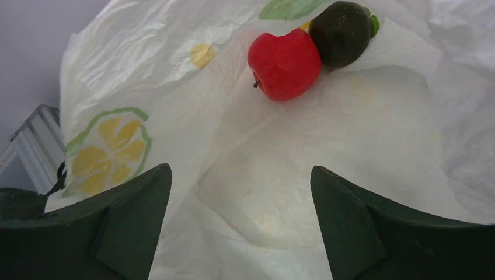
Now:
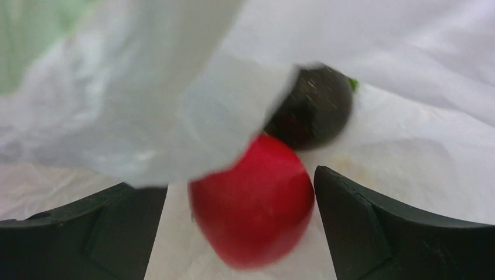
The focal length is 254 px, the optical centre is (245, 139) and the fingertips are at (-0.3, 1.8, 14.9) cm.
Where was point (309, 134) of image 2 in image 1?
[336, 56]
